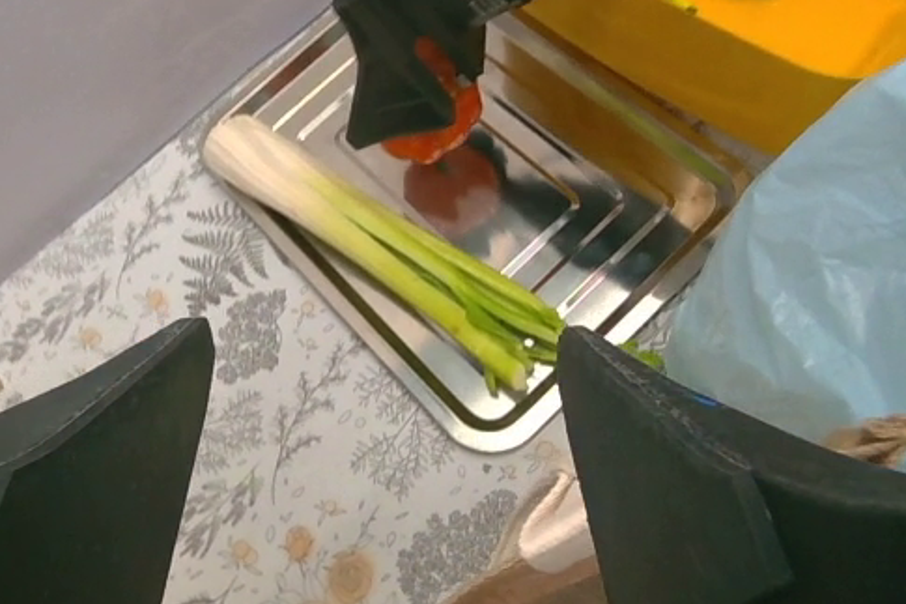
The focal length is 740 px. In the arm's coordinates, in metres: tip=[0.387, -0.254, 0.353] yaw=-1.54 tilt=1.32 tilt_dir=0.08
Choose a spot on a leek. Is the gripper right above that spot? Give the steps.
Leek: pixel (509, 330)
Going straight down, the gripper lands at: (494, 509)
Gap right in the picture: about 0.016 m
Gap up in the picture: about 0.107 m
Picture right, in the arm's axes = (cos(yaw), sin(yaw)) = (cos(-1.54), sin(-1.54)) = (0.031, -1.000)
Picture up, in the arm's axes = (-sin(yaw), cos(yaw)) = (1.000, 0.031)
Move = gap right * picture right + gap up * picture up = 0.016 * (0.031, -1.000) + 0.107 * (1.000, 0.031) = (0.107, -0.013) m
New position = tip + move = (0.387, -0.254) + (0.107, -0.013) = (0.494, -0.267) m
Length of the move = sqrt(0.107^2 + (-0.013)^2) = 0.108 m
Lined up (within 0.02 m)? 0.108 >= 0.02, so no
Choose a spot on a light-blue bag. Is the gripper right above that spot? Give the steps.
Light-blue bag: pixel (841, 305)
Going straight down, the gripper lands at: (494, 509)
Gap right in the picture: about 0.134 m
Gap up in the picture: about 0.041 m
Picture right, in the arm's axes = (cos(yaw), sin(yaw)) = (cos(-1.54), sin(-1.54)) = (0.031, -1.000)
Picture up, in the arm's axes = (-sin(yaw), cos(yaw)) = (1.000, 0.031)
Move = gap right * picture right + gap up * picture up = 0.134 * (0.031, -1.000) + 0.041 * (1.000, 0.031) = (0.045, -0.133) m
New position = tip + move = (0.387, -0.254) + (0.045, -0.133) = (0.432, -0.387) m
Length of the move = sqrt(0.045^2 + (-0.133)^2) = 0.140 m
Lined up (within 0.02 m)? 0.140 >= 0.02, so no
